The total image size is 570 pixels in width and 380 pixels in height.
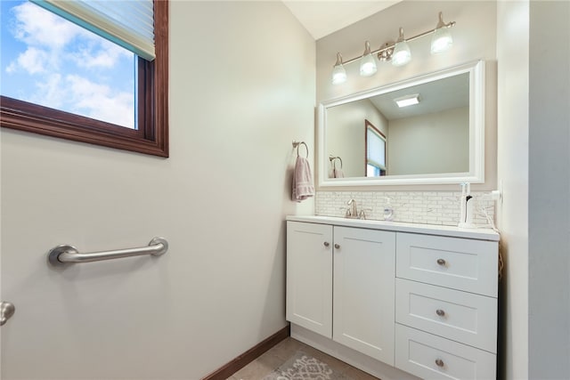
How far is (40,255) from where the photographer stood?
735mm

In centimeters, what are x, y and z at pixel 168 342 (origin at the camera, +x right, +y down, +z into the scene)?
(-55, 73, 107)

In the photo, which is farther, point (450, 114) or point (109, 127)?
point (450, 114)

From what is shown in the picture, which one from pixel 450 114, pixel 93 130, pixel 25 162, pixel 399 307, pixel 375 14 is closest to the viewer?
pixel 25 162

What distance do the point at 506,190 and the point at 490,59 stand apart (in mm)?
938

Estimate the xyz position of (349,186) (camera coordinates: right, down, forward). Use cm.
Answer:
(54, -3, 186)

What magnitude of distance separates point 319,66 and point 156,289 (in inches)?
84.6

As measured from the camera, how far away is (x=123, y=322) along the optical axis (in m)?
0.92

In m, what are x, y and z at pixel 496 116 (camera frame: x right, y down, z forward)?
(1.25, -0.44, 1.32)

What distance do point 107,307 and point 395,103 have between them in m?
2.07

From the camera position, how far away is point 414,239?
1.18m

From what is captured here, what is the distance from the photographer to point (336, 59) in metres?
2.00

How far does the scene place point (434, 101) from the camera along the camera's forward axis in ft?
5.10

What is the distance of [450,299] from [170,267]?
1.36 meters

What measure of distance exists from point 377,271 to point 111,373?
1.31 metres

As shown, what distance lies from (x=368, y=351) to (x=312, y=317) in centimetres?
39

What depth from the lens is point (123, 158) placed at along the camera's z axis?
0.92m

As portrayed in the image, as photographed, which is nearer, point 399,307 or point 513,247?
point 513,247

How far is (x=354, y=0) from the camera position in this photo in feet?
5.54

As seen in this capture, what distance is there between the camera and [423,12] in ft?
5.27

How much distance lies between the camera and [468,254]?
105 cm

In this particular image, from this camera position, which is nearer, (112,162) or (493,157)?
(112,162)

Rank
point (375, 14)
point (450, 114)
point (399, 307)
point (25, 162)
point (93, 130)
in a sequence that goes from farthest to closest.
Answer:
point (375, 14) → point (450, 114) → point (399, 307) → point (93, 130) → point (25, 162)
